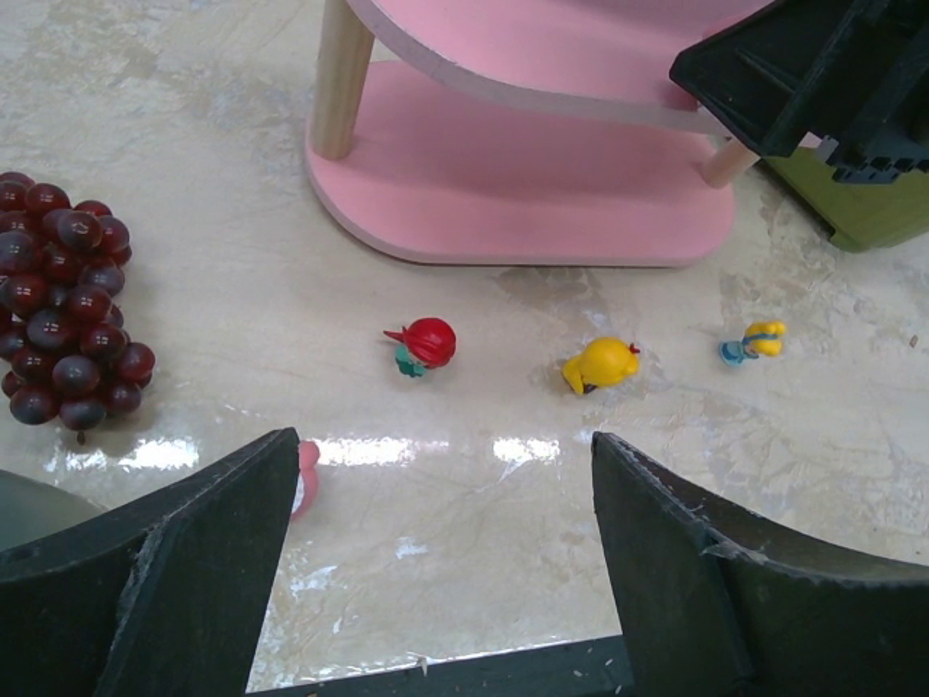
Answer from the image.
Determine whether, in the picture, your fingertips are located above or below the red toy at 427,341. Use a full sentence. In the picture, the fingertips are below the red toy at 427,341.
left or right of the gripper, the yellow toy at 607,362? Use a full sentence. With respect to the fingers, the yellow toy at 607,362 is located on the right.
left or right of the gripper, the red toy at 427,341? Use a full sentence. With respect to the fingers, the red toy at 427,341 is located on the left.
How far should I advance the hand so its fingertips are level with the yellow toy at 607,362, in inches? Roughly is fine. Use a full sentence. Only counting the approach direction, the yellow toy at 607,362 is forward of the fingertip plane by 7 inches.
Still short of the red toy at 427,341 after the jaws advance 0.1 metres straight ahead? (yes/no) yes
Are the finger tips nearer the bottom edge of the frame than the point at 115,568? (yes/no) No.
